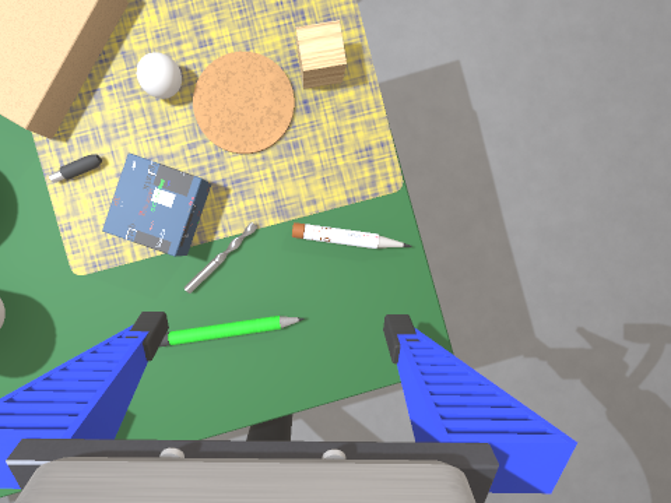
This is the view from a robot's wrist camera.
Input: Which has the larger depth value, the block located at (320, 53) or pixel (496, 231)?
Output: Pixel (496, 231)
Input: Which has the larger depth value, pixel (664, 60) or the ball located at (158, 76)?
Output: Pixel (664, 60)
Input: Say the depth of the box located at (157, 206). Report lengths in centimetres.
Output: 33.1 cm
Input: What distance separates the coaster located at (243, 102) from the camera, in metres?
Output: 0.366 m
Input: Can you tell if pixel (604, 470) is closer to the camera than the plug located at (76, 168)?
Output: No
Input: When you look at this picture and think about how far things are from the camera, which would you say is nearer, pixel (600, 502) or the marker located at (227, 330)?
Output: The marker located at (227, 330)
